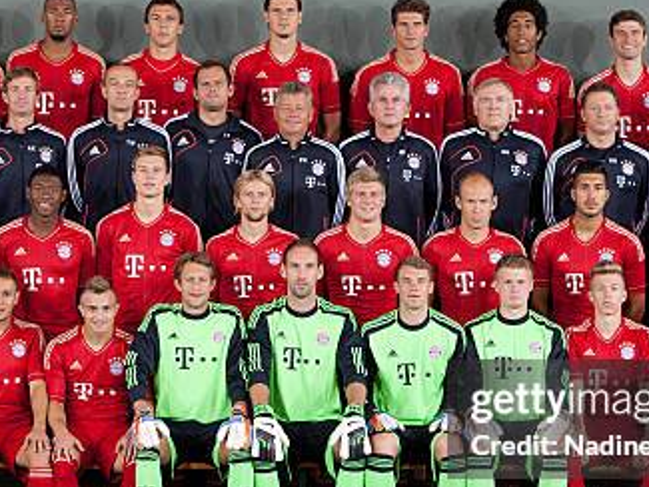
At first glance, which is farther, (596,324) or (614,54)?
(614,54)

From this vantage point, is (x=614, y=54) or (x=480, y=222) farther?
(x=614, y=54)

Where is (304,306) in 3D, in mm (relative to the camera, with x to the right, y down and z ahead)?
(-91, 287, 17186)

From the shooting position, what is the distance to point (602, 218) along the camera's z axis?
720 inches

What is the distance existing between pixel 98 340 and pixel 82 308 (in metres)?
0.19

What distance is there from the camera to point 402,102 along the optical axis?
18.6 metres

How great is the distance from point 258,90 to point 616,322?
3.36 metres

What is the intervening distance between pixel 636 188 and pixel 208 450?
3062mm

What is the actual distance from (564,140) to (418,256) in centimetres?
275

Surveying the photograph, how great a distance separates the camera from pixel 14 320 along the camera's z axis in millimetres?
17768

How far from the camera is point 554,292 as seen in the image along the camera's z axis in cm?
1831

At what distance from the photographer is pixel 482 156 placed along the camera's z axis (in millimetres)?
18879

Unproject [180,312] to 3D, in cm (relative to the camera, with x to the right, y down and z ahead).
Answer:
(-65, 31, 1714)

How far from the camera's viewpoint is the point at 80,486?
60.1 ft

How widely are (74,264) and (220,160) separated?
113 cm

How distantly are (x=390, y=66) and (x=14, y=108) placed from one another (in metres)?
2.22

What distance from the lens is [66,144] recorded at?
19.1 metres

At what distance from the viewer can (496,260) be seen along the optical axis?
58.9 feet

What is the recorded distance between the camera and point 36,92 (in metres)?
19.0

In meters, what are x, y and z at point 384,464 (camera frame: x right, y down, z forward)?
(0.26, 0.96, 16.46)

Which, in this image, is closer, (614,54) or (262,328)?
(262,328)
